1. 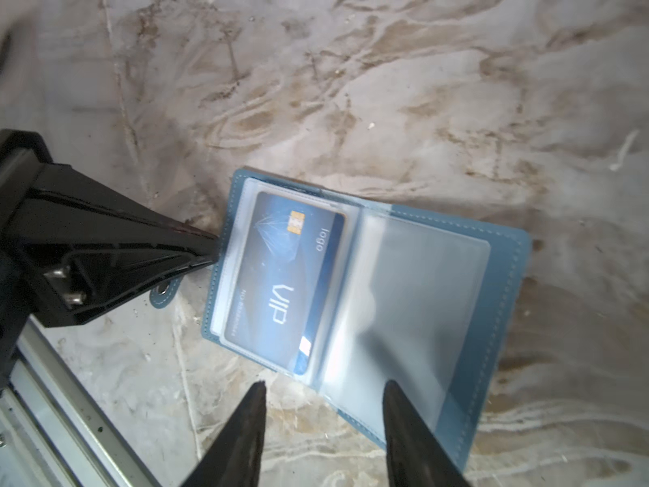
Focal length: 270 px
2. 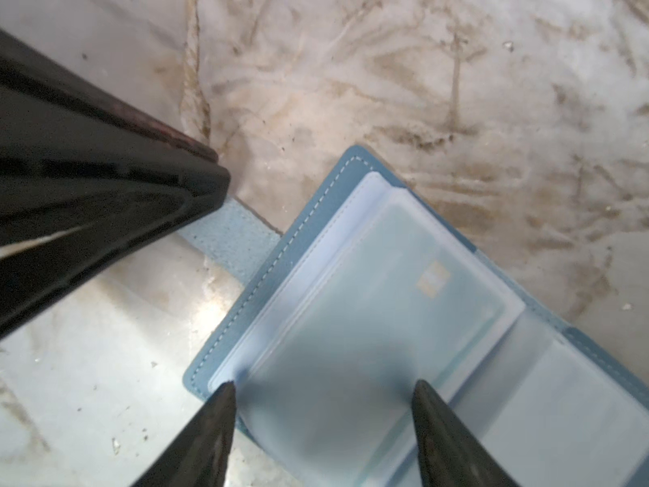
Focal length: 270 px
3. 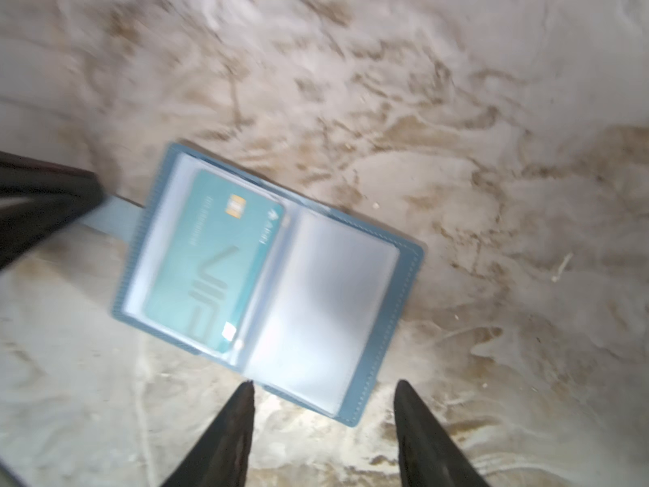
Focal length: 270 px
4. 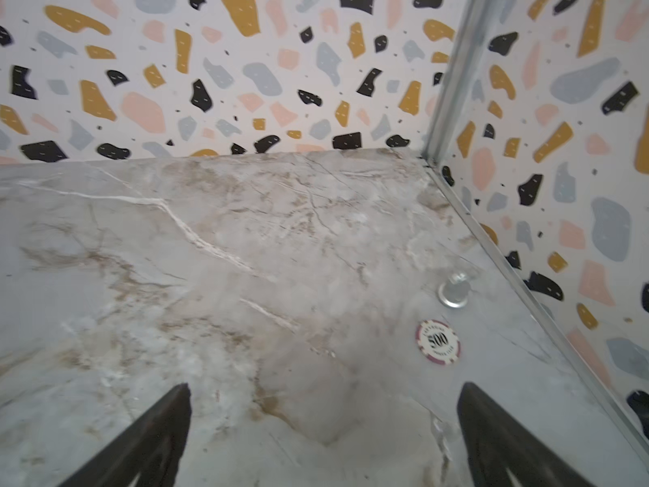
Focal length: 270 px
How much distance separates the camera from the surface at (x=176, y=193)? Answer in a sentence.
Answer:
The depth of the surface at (x=176, y=193) is 382 mm.
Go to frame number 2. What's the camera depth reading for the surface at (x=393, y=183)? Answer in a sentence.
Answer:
Measured from the camera, the surface at (x=393, y=183) is 98 mm away.
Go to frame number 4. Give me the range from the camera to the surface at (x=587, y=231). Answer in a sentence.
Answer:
The range from the camera to the surface at (x=587, y=231) is 289 mm.
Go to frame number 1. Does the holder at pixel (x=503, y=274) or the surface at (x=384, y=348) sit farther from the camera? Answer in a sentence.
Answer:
Comparing how far the holder at pixel (x=503, y=274) and the surface at (x=384, y=348) are from the camera, the farther is the surface at (x=384, y=348).
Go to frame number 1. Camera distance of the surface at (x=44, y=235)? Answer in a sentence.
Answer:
The z-distance from the camera to the surface at (x=44, y=235) is 106 mm.
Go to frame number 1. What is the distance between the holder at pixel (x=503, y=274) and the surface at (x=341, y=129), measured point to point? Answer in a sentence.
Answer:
Measured point to point, the holder at pixel (x=503, y=274) and the surface at (x=341, y=129) are 105 mm apart.
